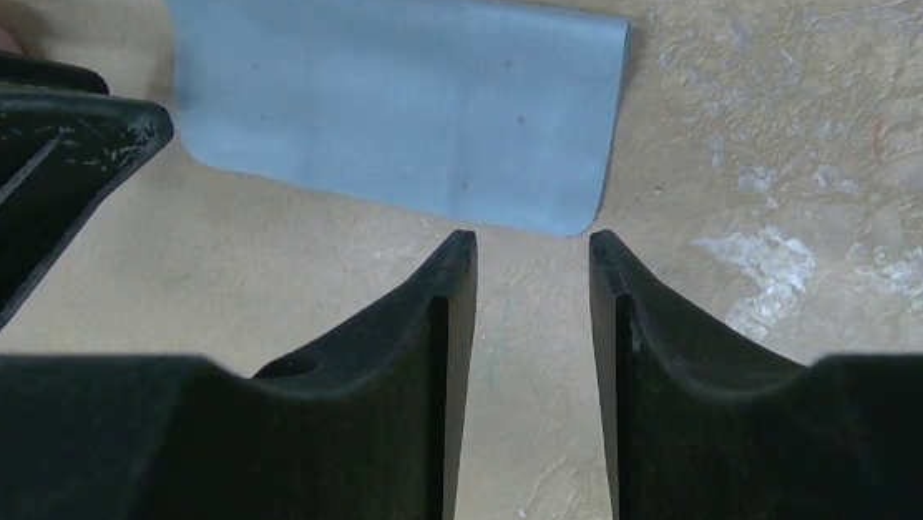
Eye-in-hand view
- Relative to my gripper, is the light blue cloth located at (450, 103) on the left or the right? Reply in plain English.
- That's left.
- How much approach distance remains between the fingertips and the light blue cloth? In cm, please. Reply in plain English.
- The light blue cloth: 5.2 centimetres.
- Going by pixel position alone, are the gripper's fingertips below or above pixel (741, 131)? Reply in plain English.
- The gripper's fingertips appear below pixel (741, 131) in the frame.
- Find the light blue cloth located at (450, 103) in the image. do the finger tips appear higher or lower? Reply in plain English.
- In the image, the finger tips appear lower than the light blue cloth located at (450, 103).
